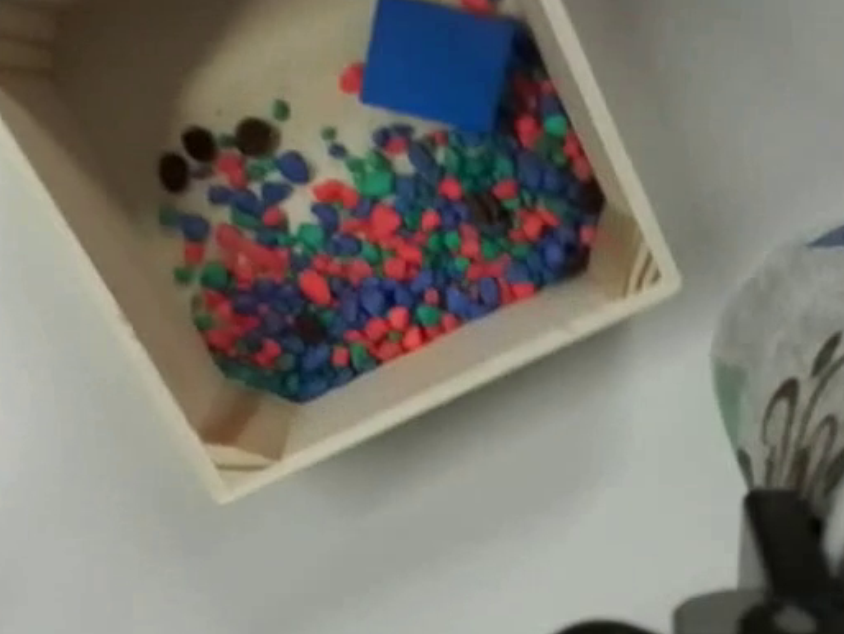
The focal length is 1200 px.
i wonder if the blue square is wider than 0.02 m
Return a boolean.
true
